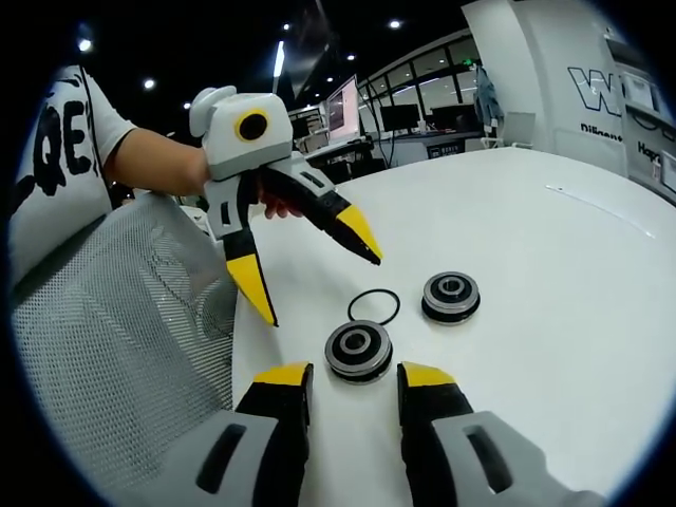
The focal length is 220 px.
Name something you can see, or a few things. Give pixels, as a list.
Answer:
- loose black rubber ring (374, 305)

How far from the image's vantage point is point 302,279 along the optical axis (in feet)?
0.809

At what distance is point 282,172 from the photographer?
17.7 cm

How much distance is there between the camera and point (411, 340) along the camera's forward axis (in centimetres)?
14.4

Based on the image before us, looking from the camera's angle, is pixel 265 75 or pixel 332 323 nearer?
pixel 332 323

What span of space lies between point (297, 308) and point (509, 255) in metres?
0.219

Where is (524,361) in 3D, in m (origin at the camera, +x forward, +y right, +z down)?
(0.097, 0.112, 0.065)

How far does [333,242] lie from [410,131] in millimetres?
2427

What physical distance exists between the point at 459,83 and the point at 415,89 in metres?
0.945

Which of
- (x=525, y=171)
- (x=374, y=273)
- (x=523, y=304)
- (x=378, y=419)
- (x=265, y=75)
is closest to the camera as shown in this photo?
(x=378, y=419)

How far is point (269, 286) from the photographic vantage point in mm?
250

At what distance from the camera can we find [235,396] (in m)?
0.129

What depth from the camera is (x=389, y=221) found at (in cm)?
32.2

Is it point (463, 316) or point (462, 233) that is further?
point (462, 233)

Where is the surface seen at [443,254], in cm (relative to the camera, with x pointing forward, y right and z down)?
(21.9, 10.0, -0.5)

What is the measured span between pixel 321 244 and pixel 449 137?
78.87 inches

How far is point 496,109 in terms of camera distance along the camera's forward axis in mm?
1420

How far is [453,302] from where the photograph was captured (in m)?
0.139
